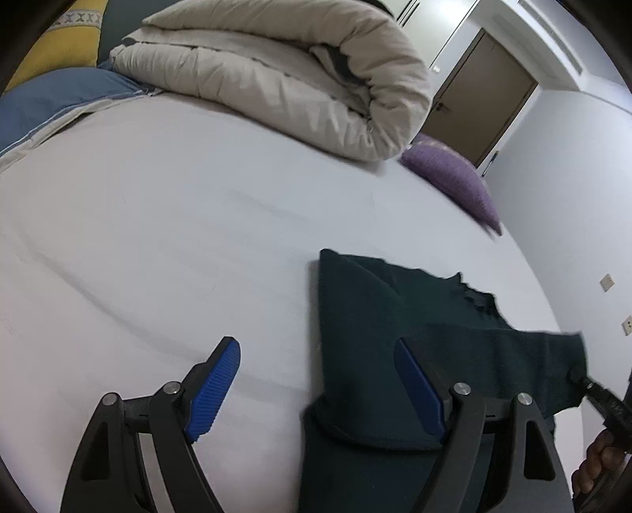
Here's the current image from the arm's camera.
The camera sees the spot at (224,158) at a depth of 283 millimetres.
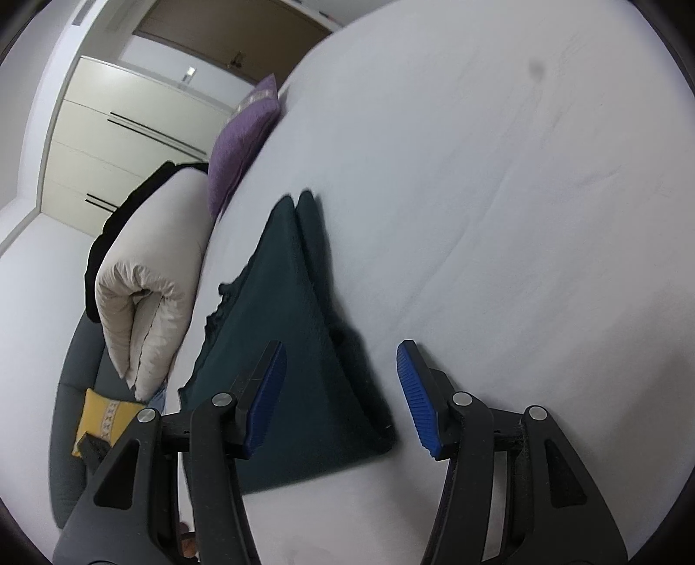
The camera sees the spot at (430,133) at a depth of 156 millimetres.
